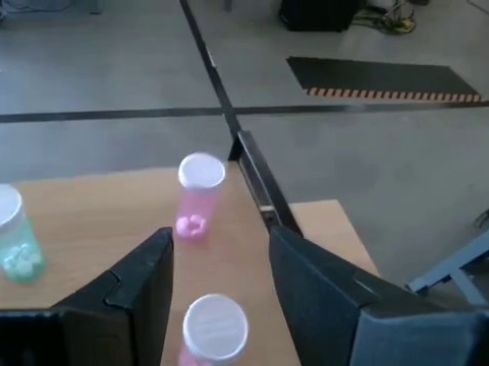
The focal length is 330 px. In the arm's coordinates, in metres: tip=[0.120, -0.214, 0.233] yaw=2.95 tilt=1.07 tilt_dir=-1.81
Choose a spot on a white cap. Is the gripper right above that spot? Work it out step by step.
White cap: pixel (215, 323)
Spot straight below the gripper: (211, 292)
Error right in the picture ≈ 0.001 m
Error up in the picture ≈ -0.014 m
Picture right, in the arm's axes = (cos(yaw), sin(yaw)) = (cos(2.95), sin(2.95)) = (-0.982, 0.190)
Picture up, in the arm's axes = (-sin(yaw), cos(yaw)) = (-0.190, -0.982)
Move = error right × picture right + error up × picture up = 0.001 × (-0.982, 0.190) + (-0.014) × (-0.190, -0.982) = (0.002, 0.014) m
New position = tip + move = (0.120, -0.214) + (0.002, 0.014) = (0.122, -0.200) m
Distance to move = √(0.002² + 0.014²) = 0.014 m
Lined up (within 0.02 m)? 0.014 < 0.02, so yes
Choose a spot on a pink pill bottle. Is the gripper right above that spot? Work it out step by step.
Pink pill bottle: pixel (202, 169)
Spot straight below the gripper: (211, 292)
Error right in the picture ≈ -0.004 m
Error up in the picture ≈ 0.073 m
Picture right, in the arm's axes = (cos(yaw), sin(yaw)) = (cos(2.95), sin(2.95)) = (-0.982, 0.190)
Picture up, in the arm's axes = (-sin(yaw), cos(yaw)) = (-0.190, -0.982)
Move = error right × picture right + error up × picture up = -0.004 × (-0.982, 0.190) + 0.073 × (-0.190, -0.982) = (-0.010, -0.072) m
New position = tip + move = (0.120, -0.214) + (-0.010, -0.072) = (0.110, -0.286) m
Distance to move = √((-0.010)² + (-0.072)²) = 0.073 m
Lined up (within 0.02 m)? 0.073 ≥ 0.02, so no
